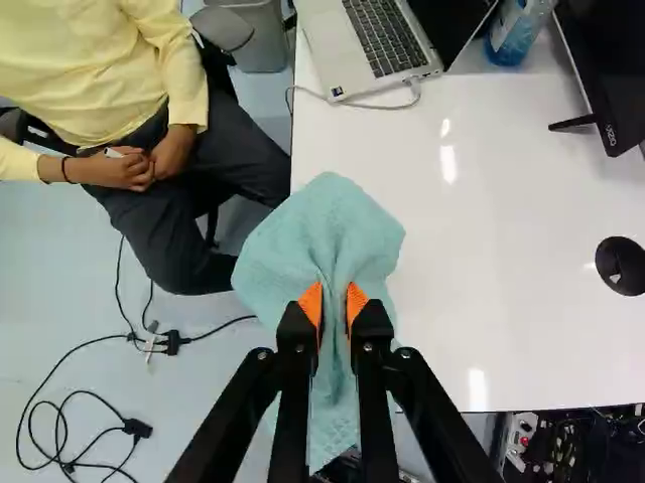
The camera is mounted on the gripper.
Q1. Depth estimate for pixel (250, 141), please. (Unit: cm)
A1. Estimated at 63.5 cm.

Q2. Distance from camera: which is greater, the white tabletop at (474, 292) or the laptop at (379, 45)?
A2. The laptop is further away.

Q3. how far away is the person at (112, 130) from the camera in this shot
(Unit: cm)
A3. Its depth is about 58.7 cm.

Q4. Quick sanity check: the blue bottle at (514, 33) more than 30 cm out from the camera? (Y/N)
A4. Y

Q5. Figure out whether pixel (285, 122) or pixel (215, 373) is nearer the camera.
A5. It looks like pixel (215, 373) is nearer.

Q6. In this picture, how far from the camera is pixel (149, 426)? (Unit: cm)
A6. Maybe 103.1 cm.

